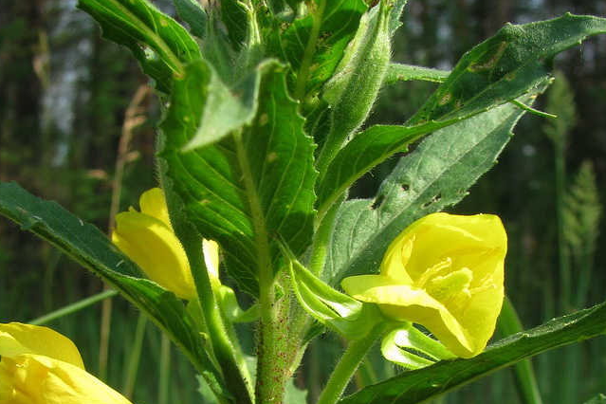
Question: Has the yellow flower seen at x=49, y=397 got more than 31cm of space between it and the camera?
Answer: No.

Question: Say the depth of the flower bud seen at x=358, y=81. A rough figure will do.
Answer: 20cm.

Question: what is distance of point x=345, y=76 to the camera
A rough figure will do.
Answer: 21cm.

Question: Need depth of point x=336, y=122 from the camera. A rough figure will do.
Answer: 21cm.

